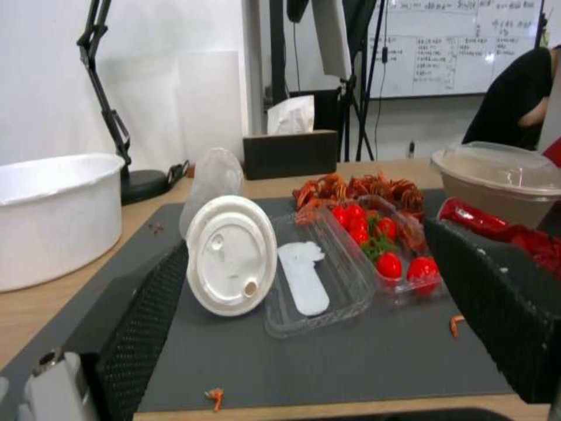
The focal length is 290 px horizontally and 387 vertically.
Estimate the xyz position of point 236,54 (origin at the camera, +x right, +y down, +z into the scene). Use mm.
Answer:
(-104, -288, 687)

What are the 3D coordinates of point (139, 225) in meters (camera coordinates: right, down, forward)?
(-0.261, 0.018, 0.525)

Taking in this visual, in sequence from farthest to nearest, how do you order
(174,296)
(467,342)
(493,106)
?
(493,106) → (467,342) → (174,296)

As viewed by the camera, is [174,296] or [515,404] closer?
[174,296]

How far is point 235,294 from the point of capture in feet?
0.928

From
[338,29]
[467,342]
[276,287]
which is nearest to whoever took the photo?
[467,342]

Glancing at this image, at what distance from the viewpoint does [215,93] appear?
71.0cm

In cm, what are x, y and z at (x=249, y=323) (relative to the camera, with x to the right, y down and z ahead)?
(-3.0, 8.3, 28.4)

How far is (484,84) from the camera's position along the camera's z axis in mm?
2453

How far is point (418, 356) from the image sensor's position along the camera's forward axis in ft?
0.779

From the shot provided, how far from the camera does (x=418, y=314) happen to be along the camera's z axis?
0.909 feet

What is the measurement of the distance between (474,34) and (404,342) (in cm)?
281.5

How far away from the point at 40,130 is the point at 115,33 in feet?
0.934

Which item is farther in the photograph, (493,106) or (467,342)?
(493,106)

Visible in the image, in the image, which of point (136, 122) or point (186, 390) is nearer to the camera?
point (186, 390)

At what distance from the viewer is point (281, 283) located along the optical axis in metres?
0.327

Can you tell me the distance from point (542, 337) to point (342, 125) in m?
2.305

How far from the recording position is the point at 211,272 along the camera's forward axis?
0.903 ft

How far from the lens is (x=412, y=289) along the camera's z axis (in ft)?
0.929

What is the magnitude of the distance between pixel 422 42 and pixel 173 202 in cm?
245.1

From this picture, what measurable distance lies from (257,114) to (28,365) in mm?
725

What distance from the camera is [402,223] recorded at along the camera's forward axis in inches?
14.94

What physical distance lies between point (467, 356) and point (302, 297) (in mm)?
151
